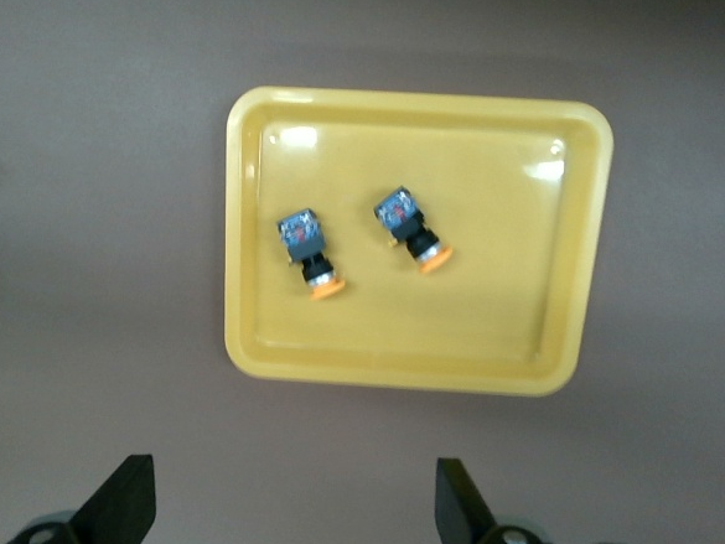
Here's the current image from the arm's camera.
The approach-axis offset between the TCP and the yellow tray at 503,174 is 294 mm.
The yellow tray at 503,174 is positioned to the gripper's right.
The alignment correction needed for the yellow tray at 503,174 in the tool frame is 173 mm right and 138 mm up.
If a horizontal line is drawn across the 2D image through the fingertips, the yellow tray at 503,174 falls above it.
